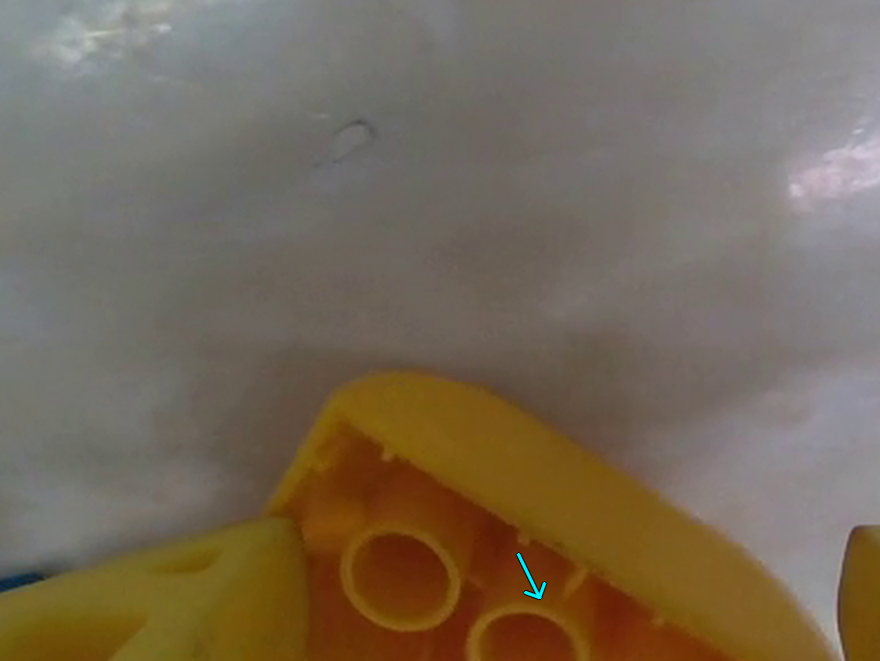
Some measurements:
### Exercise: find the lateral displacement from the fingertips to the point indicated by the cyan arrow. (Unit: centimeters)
0.4 to the left

